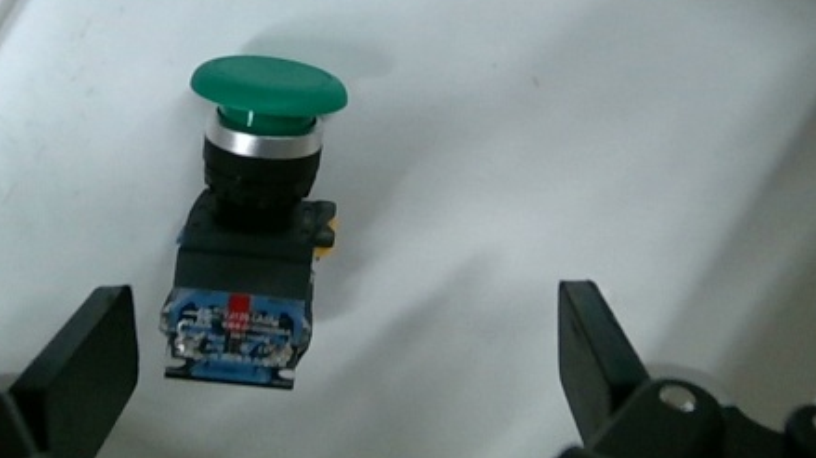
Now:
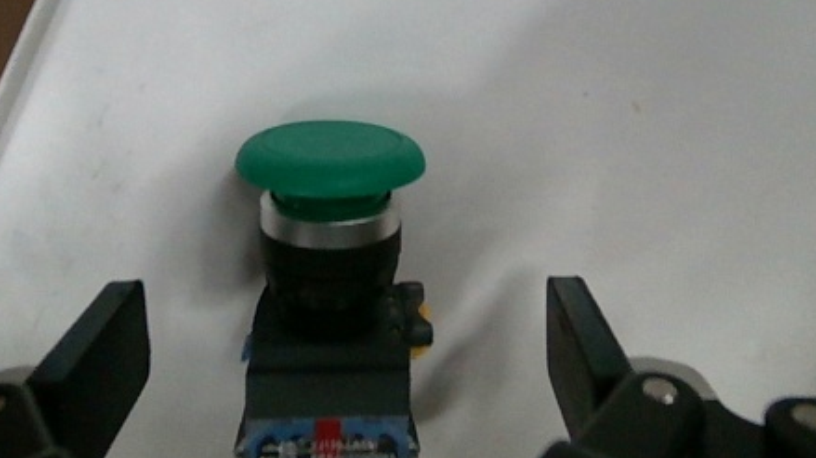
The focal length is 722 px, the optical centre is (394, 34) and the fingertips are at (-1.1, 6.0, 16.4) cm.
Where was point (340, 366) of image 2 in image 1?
[255, 254]
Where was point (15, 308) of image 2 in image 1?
out of view
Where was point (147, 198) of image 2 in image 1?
[114, 101]
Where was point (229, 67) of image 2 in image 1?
[197, 2]
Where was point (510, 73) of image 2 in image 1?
[432, 38]
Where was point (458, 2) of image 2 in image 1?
out of view
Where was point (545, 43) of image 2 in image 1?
[466, 18]
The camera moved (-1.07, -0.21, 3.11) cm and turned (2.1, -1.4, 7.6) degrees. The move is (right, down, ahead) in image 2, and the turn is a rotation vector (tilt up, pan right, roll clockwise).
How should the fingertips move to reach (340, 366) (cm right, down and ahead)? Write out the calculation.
Same point in image 1: (255, 254)
Lens distortion: small
Without the rotation = (255, 254) rotated by (-2.1, 1.4, -7.6) degrees = (304, 298)
Parallax in y = 298 − 366 = -68 px
Pixels from centre = 298 − 34 = 264 px
Depth = (focal length × move down − pixels from centre × move ahead) / parallax = (722 × (-0.21) − 264 × 3.11) / (-68) = (-151.62 − 821.04) / (-68) = -972.66 / (-68) = 14.3 cm
Right of the camera = (x − centre x) × depth / focal length = (340 − 394) × 14.3 / 722 = -1.1 cm
Down from the camera = (y − centre y) × depth / focal length = (366 − 34) × 14.3 / 722 = 6.6 cm
Offset = (right, down, depth) − fingertips = (-1.1, 6.6, 14.3) − (-1.1, 6.0, 16.4) = (0.0, 0.6, -2.1) cm
Would closing now pinch that exact spot? yes
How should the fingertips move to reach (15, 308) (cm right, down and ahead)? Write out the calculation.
Same point in image 1: out of view, so can't triangulate
Depth by eye ≈ 16.5 cm
Right of the camera = (x − centre x) × depth / focal length = (15 − 394) × 16.5 / 722 = -8.7 cm
Down from the camera = (y − centre y) × depth / focal length = (308 − 34) × 16.5 / 722 = 6.3 cm
Offset = (right, down, depth) − fingertips = (-8.7, 6.3, 16.5) − (-1.1, 6.0, 16.4) = (-7.6, 0.3, 0.1) cm
Would closing now pinch that exact spot? no
